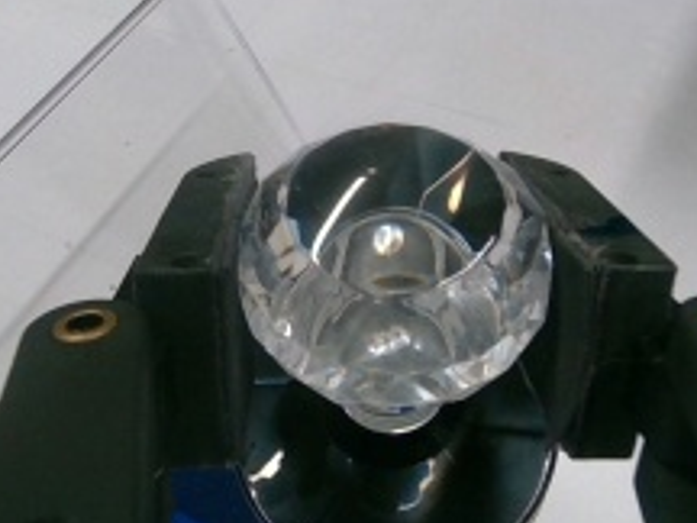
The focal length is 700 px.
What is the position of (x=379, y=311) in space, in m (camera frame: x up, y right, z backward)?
(-0.006, 0.004, -0.086)

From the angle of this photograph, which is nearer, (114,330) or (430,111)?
(114,330)

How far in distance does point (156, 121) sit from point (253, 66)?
0.139 ft

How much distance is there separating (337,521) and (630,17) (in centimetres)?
28.8

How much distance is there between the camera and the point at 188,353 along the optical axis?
8.1cm

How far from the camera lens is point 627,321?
0.08 metres

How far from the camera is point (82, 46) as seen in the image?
0.34 m

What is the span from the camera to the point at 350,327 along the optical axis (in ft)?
0.28

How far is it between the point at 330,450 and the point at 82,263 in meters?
0.12

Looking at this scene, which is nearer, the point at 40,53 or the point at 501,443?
the point at 501,443

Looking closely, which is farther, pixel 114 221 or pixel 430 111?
pixel 430 111

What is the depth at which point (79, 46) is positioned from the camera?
1.102ft

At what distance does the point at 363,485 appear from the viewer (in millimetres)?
97

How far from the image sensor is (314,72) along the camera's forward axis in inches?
12.20

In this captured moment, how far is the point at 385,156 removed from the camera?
9.9 centimetres

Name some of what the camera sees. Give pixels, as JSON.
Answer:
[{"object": "clear faceted knob", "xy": [395, 266]}]

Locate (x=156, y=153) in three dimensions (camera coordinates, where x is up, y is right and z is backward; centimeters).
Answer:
(3.2, -5.7, -20.9)

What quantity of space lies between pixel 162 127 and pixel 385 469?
0.472 ft
